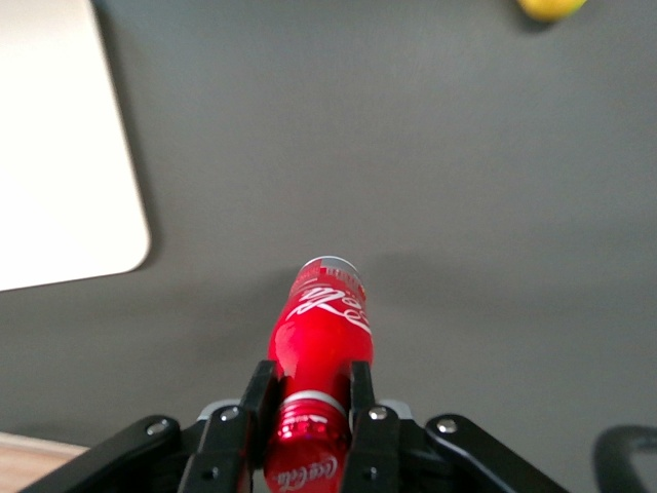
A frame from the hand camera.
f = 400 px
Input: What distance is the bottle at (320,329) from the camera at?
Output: 6.5 inches
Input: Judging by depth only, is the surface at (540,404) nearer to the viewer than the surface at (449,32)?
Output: No
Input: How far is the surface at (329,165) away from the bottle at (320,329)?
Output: 8.7 inches
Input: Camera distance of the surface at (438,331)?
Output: 15.5 inches
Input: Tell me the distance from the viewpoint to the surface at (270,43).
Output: 13.3 inches
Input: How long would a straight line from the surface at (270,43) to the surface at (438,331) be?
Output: 12.1 inches
